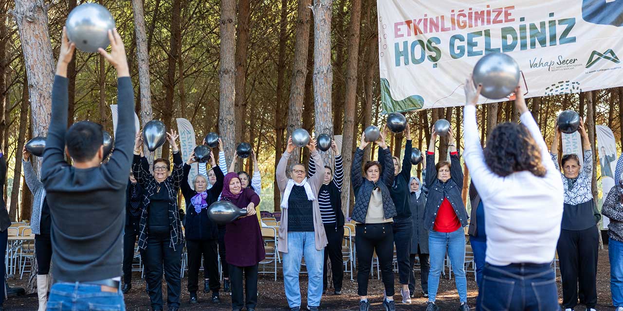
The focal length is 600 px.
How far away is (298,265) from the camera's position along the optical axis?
7379 mm

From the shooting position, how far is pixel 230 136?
11.2 m

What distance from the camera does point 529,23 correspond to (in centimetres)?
895

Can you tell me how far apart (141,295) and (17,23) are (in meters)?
4.10

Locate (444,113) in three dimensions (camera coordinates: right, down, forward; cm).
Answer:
(454, -144, 2038)

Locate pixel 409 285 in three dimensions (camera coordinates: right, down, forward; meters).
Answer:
(1.42, 1.90, 8.67)

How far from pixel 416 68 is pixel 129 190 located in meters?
4.79

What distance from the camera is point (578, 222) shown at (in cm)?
663

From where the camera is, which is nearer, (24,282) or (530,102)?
(24,282)

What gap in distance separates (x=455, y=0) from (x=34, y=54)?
621 centimetres

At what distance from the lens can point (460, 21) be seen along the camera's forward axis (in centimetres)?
938

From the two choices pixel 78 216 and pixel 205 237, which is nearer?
pixel 78 216

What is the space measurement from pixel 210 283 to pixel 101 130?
544 cm

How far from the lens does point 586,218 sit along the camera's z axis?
21.8 ft

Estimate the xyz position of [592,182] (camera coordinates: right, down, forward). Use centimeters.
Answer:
(792, 76, 1678)

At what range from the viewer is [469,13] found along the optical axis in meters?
9.34

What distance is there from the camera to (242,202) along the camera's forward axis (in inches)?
285

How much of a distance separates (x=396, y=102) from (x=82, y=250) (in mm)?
7309

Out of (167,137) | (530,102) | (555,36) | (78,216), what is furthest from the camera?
(530,102)

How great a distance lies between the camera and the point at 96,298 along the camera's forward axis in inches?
113

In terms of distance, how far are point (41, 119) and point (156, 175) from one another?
188 cm

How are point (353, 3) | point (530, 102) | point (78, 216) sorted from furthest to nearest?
point (530, 102), point (353, 3), point (78, 216)
